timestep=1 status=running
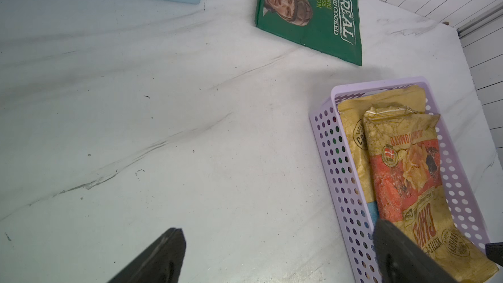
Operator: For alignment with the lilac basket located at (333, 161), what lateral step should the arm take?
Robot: Right 11.0 cm
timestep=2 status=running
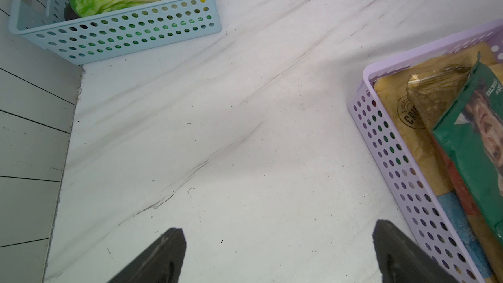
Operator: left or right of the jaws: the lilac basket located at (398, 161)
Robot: Right
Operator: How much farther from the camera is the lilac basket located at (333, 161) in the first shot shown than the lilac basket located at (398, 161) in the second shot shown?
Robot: 6.7 cm
